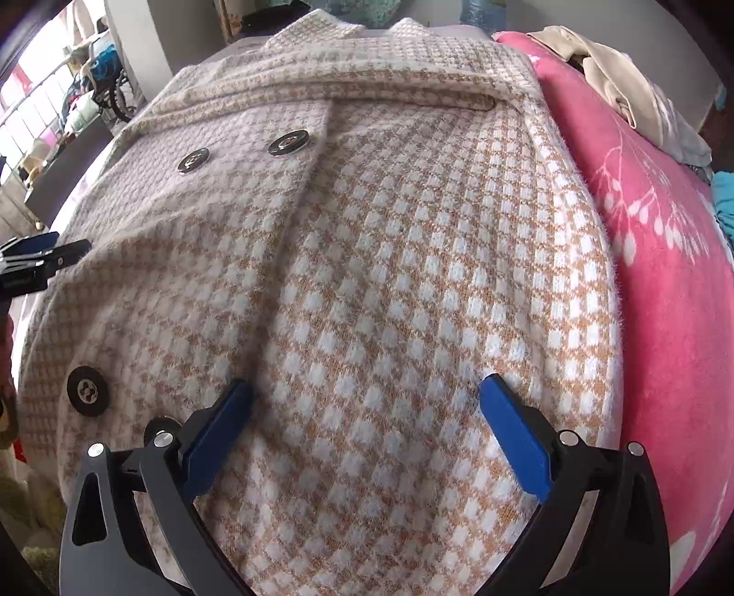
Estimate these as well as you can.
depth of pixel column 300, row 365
About 10.3 cm.
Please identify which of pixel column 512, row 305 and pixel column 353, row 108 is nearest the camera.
Pixel column 512, row 305.
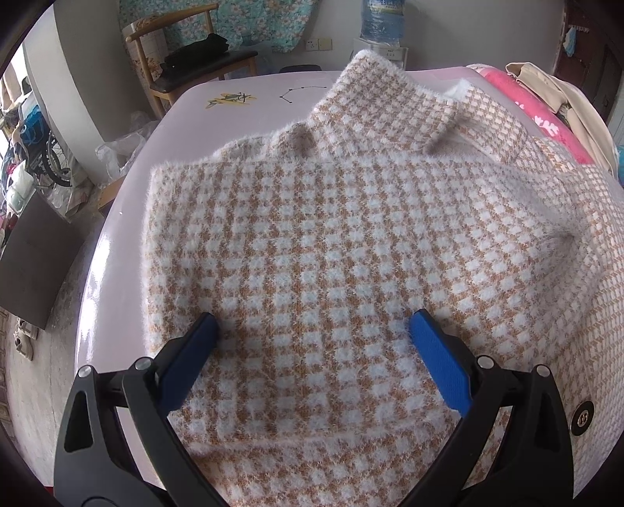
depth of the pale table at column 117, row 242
About 15.5 cm.
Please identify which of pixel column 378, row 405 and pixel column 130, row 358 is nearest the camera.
Pixel column 378, row 405.
